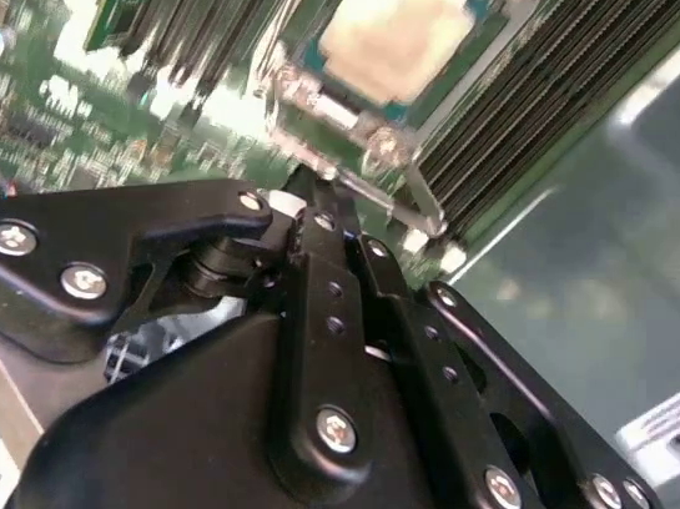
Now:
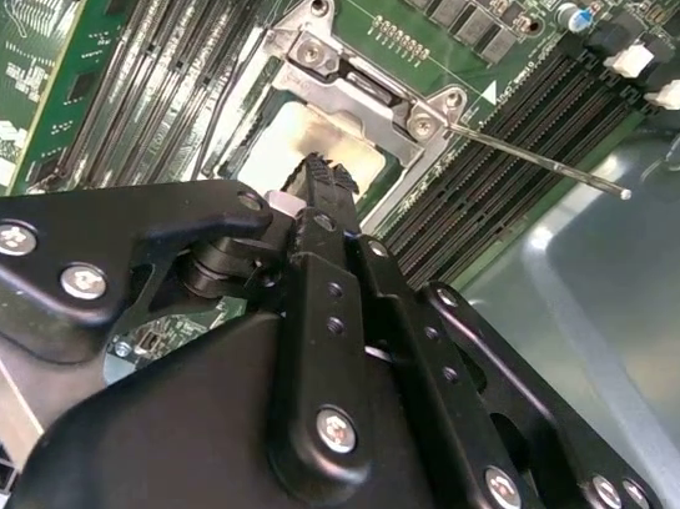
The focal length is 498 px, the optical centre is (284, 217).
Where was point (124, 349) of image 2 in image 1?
hidden
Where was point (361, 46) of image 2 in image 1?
out of view
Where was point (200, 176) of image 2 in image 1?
[277, 44]
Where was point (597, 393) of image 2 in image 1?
out of view
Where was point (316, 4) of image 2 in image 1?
out of view
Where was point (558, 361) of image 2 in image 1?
[666, 217]
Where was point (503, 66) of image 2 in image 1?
out of view
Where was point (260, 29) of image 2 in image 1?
out of view
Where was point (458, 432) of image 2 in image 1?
on the gripper
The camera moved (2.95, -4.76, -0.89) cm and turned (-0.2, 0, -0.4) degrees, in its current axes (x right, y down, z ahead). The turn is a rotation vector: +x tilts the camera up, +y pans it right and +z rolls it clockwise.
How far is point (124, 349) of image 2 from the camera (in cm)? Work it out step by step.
Match in image 1: hidden, so can't triangulate
Depth ~ 24.2 cm
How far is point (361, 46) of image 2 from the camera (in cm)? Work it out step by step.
Match in image 1: out of view, so can't triangulate
Depth ~ 16.2 cm
